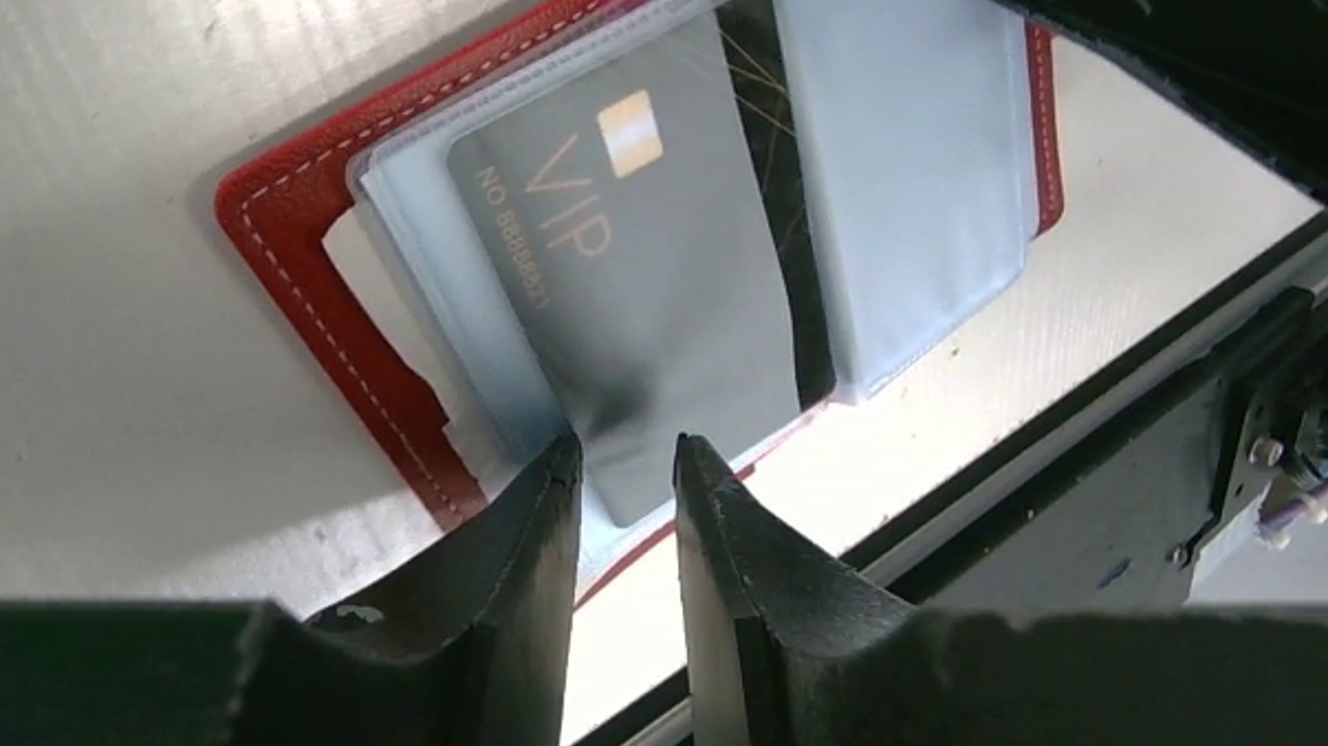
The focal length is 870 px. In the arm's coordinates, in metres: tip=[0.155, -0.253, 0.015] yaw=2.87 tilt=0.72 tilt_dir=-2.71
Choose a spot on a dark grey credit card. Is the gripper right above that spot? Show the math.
Dark grey credit card: at (635, 199)
Going straight down, the gripper lands at: (623, 454)
Offset right in the image: about 0.002 m
Offset up in the image: about 0.045 m
Image right, in the arm's axes = (cos(yaw), sin(yaw)) = (cos(2.87), sin(2.87)) = (-0.963, 0.268)
Image up, in the arm's axes = (-sin(yaw), cos(yaw)) = (-0.268, -0.963)
Move = offset right * image right + offset up * image up = 0.002 * (-0.963, 0.268) + 0.045 * (-0.268, -0.963) = (-0.014, -0.043) m
Target = tip + move = (0.155, -0.253) + (-0.014, -0.043) = (0.141, -0.296) m
Distance to move = sqrt((-0.014)^2 + (-0.043)^2) = 0.045 m
Lined up (within 0.02 m)? 0.045 >= 0.02, so no
